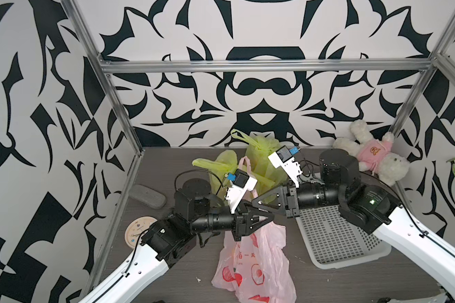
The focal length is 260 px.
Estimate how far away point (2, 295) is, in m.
0.585
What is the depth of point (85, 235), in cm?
89.7
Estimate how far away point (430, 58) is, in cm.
93.3
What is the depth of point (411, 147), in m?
1.082
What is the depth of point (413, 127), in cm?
106.8
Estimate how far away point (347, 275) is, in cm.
86.3
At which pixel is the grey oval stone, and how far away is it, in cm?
(154, 199), 100.8 cm
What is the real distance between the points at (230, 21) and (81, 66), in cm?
52.3
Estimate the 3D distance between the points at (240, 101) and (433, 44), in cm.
72.3
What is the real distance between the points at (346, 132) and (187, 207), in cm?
94.1
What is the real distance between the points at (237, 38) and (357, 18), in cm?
39.6
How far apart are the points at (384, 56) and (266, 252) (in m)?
0.826
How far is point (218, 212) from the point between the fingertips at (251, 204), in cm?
7.5
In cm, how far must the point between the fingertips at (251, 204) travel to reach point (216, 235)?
11.6
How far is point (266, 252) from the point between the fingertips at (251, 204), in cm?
13.4
